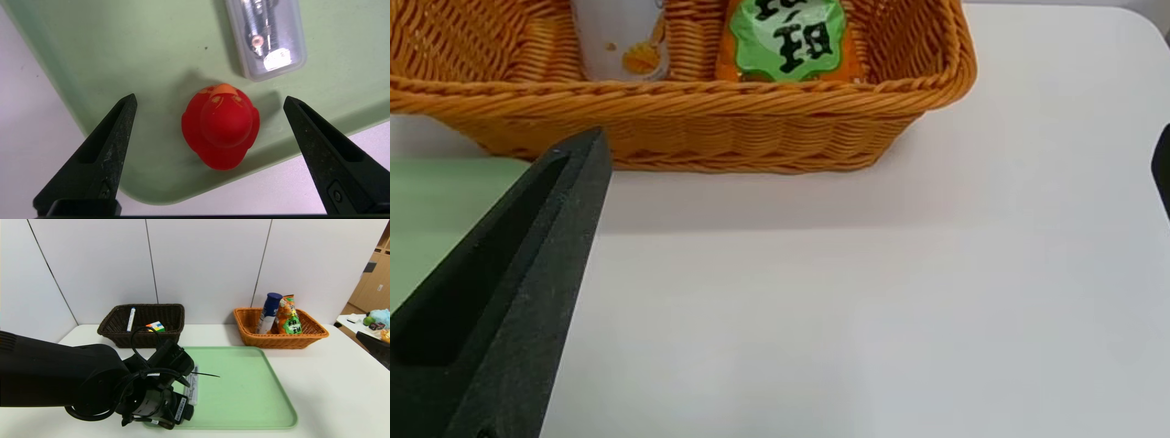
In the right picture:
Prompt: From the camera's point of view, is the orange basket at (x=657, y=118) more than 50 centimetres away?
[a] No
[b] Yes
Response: a

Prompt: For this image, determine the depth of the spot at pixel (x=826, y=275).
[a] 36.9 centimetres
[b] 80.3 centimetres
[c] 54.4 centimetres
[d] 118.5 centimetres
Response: a

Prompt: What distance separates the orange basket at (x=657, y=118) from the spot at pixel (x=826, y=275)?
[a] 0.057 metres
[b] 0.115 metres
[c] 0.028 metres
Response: b

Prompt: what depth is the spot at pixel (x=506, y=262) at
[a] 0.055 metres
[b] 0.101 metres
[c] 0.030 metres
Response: b

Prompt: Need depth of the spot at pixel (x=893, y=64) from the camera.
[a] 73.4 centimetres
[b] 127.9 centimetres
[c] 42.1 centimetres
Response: c

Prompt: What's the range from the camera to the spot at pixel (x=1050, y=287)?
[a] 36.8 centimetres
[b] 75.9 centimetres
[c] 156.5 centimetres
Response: a

